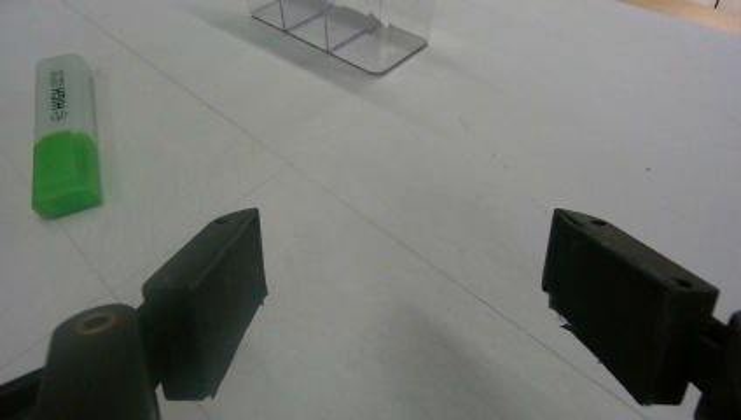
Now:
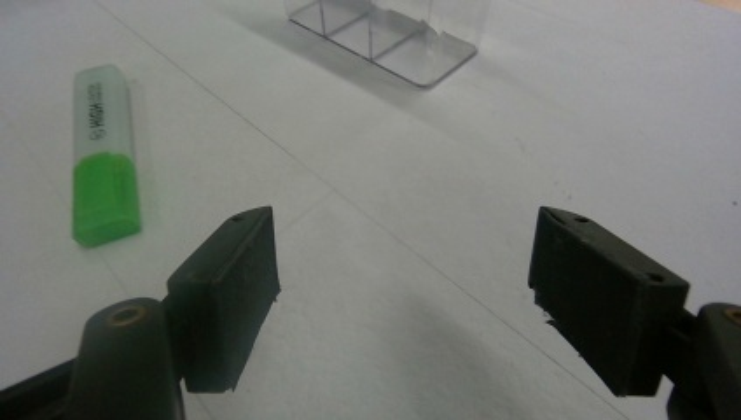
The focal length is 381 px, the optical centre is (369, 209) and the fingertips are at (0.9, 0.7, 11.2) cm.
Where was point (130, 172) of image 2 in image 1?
[92, 149]
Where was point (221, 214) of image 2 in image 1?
[181, 188]
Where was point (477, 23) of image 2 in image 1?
[426, 19]
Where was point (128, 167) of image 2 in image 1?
[90, 144]
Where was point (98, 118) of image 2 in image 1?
[60, 100]
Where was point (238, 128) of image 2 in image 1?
[200, 112]
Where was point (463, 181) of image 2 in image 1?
[411, 155]
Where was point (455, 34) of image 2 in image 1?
[405, 28]
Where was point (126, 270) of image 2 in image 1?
[86, 238]
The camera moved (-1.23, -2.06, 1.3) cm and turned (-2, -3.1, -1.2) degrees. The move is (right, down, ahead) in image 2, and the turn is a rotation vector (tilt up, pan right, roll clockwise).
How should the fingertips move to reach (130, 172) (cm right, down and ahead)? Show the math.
Match in image 1: (92, 149)
Lens distortion: small
Without the rotation = (92, 149) rotated by (2, 3.1, 1.2) degrees = (122, 132)
Parallax in y = 132 - 172 = -40 px
Pixels from centre = 132 - 209 = -77 px
Depth = (focal length * move down - pixels from centre * move ahead) / parallax = (381 * (-2.06) - (-77) * 1.3) / (-40) = (-784.86 - (-100.1)) / (-40) = -684.76 / (-40) = 17.1 cm
Right of the camera = (x - centre x) * depth / focal length = (130 - 369) * 17.1 / 381 = -10.7 cm
Down from the camera = (y - centre y) * depth / focal length = (172 - 209) * 17.1 / 381 = -1.7 cm
Offset = (right, down, depth) - fingertips = (-10.7, -1.7, 17.1) - (0.9, 0.7, 11.2) = (-11.6, -2.4, 5.9) cm
If I closed now, would that point be between the fingertips? no
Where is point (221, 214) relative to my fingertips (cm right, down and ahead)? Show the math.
Match in image 1: (181, 188)
Lens distortion: small
Without the rotation = (181, 188) rotated by (2, 3.1, 1.2) degrees = (206, 172)
Parallax in y = 172 - 214 = -42 px
Pixels from centre = 172 - 209 = -37 px
Depth = (focal length * move down - pixels from centre * move ahead) / parallax = (381 * (-2.06) - (-37) * 1.3) / (-42) = (-784.86 - (-48.1)) / (-42) = -736.76 / (-42) = 17.5 cm
Right of the camera = (x - centre x) * depth / focal length = (221 - 369) * 17.5 / 381 = -6.8 cm
Down from the camera = (y - centre y) * depth / focal length = (214 - 209) * 17.5 / 381 = 0.2 cm
Offset = (right, down, depth) - fingertips = (-6.8, 0.2, 17.5) - (0.9, 0.7, 11.2) = (-7.7, -0.5, 6.3) cm
If I closed now, would that point be between the fingertips? no
